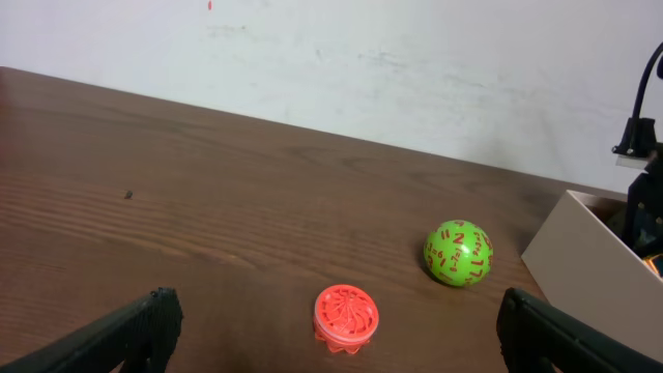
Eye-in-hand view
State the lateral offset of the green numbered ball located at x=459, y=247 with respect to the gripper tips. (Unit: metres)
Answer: Looks like 0.118 m right.
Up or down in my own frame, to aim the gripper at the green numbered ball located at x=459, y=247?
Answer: You'd move down.
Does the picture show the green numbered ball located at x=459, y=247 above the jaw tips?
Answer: Yes.
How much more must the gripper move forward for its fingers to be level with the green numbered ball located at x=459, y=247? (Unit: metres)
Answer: Estimated 0.189 m.
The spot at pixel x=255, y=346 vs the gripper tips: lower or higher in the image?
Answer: In the image, the spot at pixel x=255, y=346 appears lower than the gripper tips.
